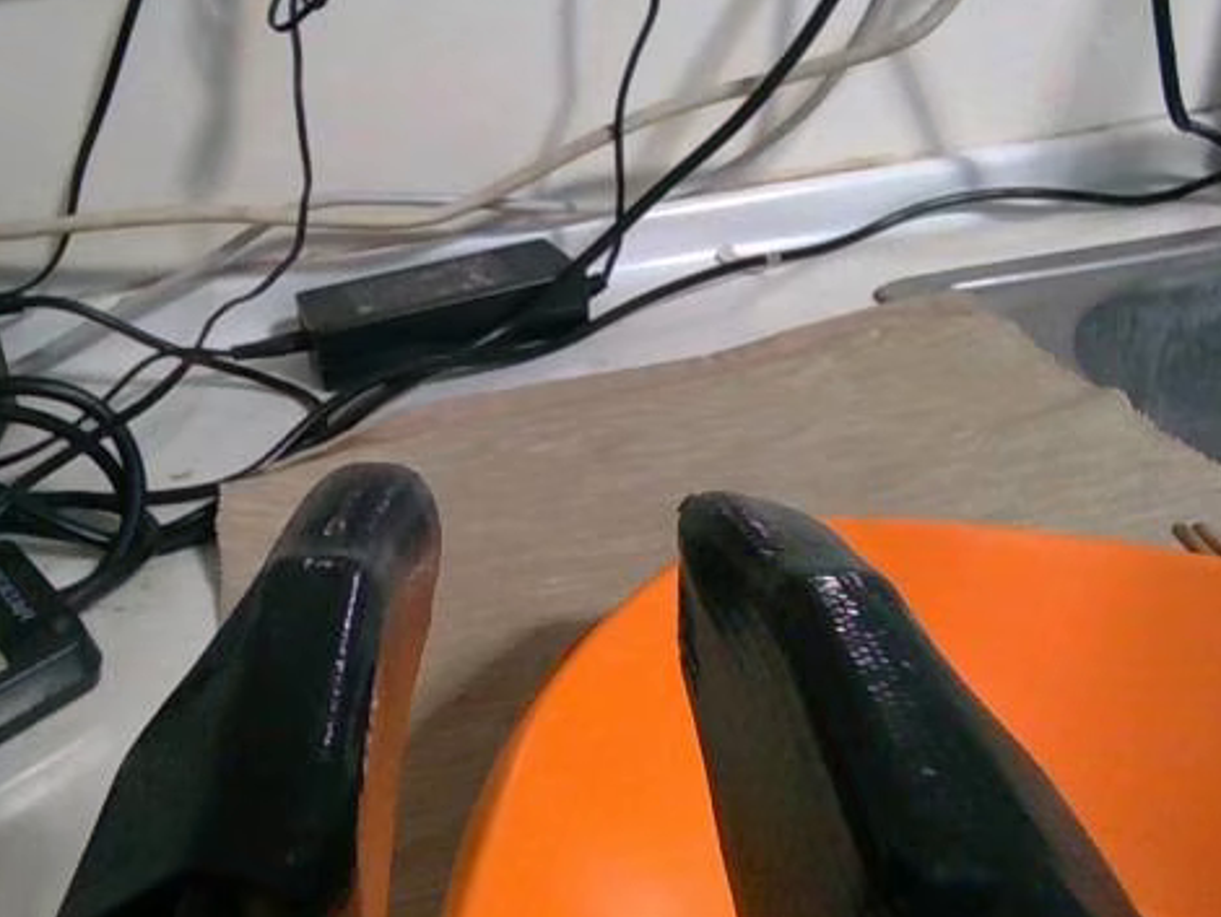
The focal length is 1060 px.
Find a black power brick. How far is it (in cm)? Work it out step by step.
Location: (375, 326)
Opposite edges: (308, 343), (588, 276)
Size in pixels = sqrt((588 - 308)**2 + (343 - 276)**2) = 288 px
True size ~ 13.4 cm
Distance from the camera = focal length * true size / size in pixels = 1060 * 13.4 / 288 = 49.3 cm
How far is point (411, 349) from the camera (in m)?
0.484
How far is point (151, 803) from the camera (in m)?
0.062
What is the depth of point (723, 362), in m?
0.453
